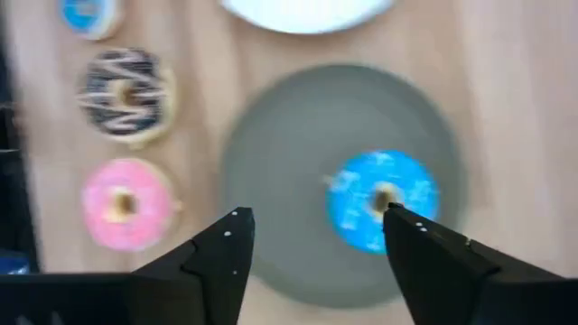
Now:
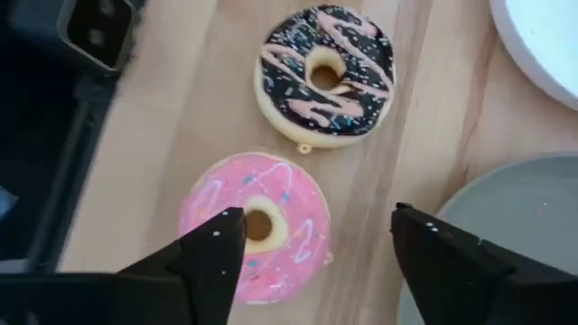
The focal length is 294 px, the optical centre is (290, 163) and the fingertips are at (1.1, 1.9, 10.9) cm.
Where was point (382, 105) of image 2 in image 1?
[161, 100]
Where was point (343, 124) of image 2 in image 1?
[142, 122]
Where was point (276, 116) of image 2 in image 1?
[107, 135]
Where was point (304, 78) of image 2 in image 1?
[111, 104]
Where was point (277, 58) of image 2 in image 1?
[87, 101]
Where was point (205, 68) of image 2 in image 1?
[67, 123]
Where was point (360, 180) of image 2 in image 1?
[189, 148]
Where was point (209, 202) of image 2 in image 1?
[91, 202]
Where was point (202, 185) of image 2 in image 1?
[86, 194]
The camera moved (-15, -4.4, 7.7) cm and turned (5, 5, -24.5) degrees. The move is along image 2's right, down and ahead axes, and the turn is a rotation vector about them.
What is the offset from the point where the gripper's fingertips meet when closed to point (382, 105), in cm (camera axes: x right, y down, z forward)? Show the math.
Match in image 1: (161, 100)
Lens distortion: small
Corrected for the turn = (161, 100) rotated by (-5, -5, 24.5) degrees = (167, 70)
Shift in x = 167 − 382 = -215 px
Pixels from centre = 167 − 290 = -123 px
Depth = (focal length × move right − pixels from centre × move ahead) ÷ shift = (294 × (-15) − (-123) × 7.7) ÷ (-215) = (-4410 − (-947.1)) ÷ (-215) = -3462.9 ÷ (-215) = 16.1 cm
Right of the camera = (x − centre x) × depth ÷ focal length = (382 − 290) × 16.1 ÷ 294 = 5.0 cm
Down from the camera = (y − centre y) × depth ÷ focal length = (105 − 163) × 16.1 ÷ 294 = -3.2 cm
From the fingertips = (right, down, depth) − fingertips = (5.0, -3.2, 16.1) − (1.1, 1.9, 10.9) = (3.9, -5.1, 5.2) cm
Between the fingers? no
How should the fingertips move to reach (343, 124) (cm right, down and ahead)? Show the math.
Match in image 1: (142, 122)
Lens distortion: small
Corrected for the turn = (142, 122) rotated by (-5, -5, 24.5) degrees = (138, 81)
Shift in x = 138 − 343 = -205 px
Pixels from centre = 138 − 290 = -152 px
Depth = (focal length × move right − pixels from centre × move ahead) ÷ shift = (294 × (-15) − (-152) × 7.7) ÷ (-205) = (-4410 − (-1170.4)) ÷ (-205) = -3239.6 ÷ (-205) = 15.8 cm
Right of the camera = (x − centre x) × depth ÷ focal length = (343 − 290) × 15.8 ÷ 294 = 2.8 cm
Down from the camera = (y − centre y) × depth ÷ focal length = (124 − 163) × 15.8 ÷ 294 = -2.1 cm
From the fingertips = (right, down, depth) − fingertips = (2.8, -2.1, 15.8) − (1.1, 1.9, 10.9) = (1.7, -4.0, 4.9) cm
Between the fingers? no
